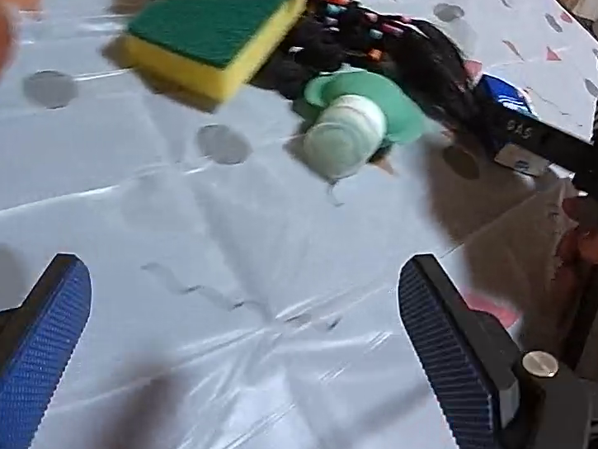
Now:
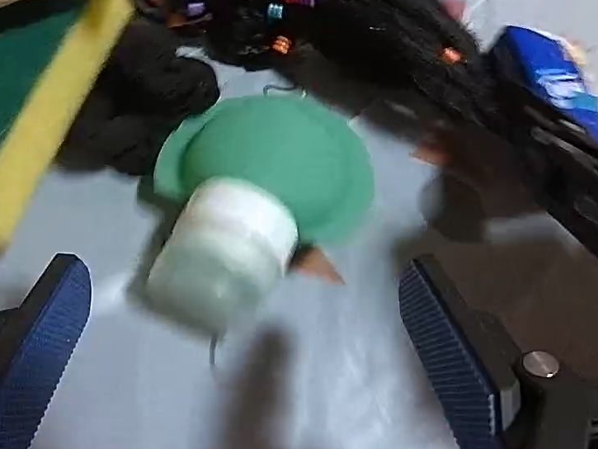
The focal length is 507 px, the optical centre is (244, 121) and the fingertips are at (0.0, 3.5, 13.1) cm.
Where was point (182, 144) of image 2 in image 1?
[323, 83]
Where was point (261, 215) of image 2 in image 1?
[376, 115]
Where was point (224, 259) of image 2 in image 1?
[357, 129]
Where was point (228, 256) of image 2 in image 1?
[359, 128]
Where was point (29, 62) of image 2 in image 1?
[258, 13]
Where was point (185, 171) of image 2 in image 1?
[325, 94]
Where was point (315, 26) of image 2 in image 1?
[396, 50]
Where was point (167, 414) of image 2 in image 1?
[303, 216]
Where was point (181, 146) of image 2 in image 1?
[322, 84]
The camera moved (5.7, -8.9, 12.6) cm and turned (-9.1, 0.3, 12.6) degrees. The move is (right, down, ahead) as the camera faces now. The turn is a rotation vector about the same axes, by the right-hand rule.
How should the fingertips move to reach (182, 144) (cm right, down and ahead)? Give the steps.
Same point in image 1: (323, 83)
Lens distortion: small
Without the rotation = (323, 83) rotated by (9.1, -0.3, -12.6) degrees = (303, -16)
Disparity in y = -16 - 144 = -160 px
Pixels from centre = -16 - 121 = -137 px
Depth = (focal length * move down - pixels from centre * move ahead) / disparity = (507 * (-8.9) - (-137) * 12.6) / (-160) = (-4512.3 - (-1726.2)) / (-160) = -2786.1 / (-160) = 17.4 cm
Right of the camera = (x - centre x) * depth / focal length = (182 - 244) * 17.4 / 507 = -2.1 cm
Down from the camera = (y - centre y) * depth / focal length = (144 - 121) * 17.4 / 507 = 0.8 cm
Offset = (right, down, depth) - fingertips = (-2.1, 0.8, 17.4) - (0.0, 3.5, 13.1) = (-2.1, -2.7, 4.3) cm
Is that point where the fingertips would close? no
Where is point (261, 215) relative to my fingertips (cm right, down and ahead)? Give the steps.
Same point in image 1: (376, 115)
Lens distortion: small
Without the rotation = (376, 115) rotated by (9.1, -0.3, -12.6) degrees = (362, 5)
Disparity in y = 5 - 215 = -210 px
Pixels from centre = 5 - 121 = -116 px
Depth = (focal length * move down - pixels from centre * move ahead) / disparity = (507 * (-8.9) - (-116) * 12.6) / (-210) = (-4512.3 - (-1461.6)) / (-210) = -3050.7 / (-210) = 14.5 cm
Right of the camera = (x - centre x) * depth / focal length = (261 - 244) * 14.5 / 507 = 0.5 cm
Down from the camera = (y - centre y) * depth / focal length = (215 - 121) * 14.5 / 507 = 2.7 cm
Offset = (right, down, depth) - fingertips = (0.5, 2.7, 14.5) - (0.0, 3.5, 13.1) = (0.5, -0.8, 1.4) cm
Is that point where the fingertips would close? no
